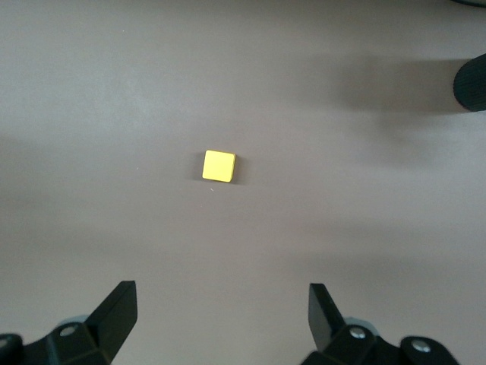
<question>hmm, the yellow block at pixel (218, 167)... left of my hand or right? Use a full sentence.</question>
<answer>To reach the yellow block at pixel (218, 167), the hand has to go left.</answer>
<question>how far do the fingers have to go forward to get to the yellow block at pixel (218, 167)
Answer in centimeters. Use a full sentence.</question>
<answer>The fingertips would draw level with the yellow block at pixel (218, 167) after a forward move of 36.0 cm.</answer>
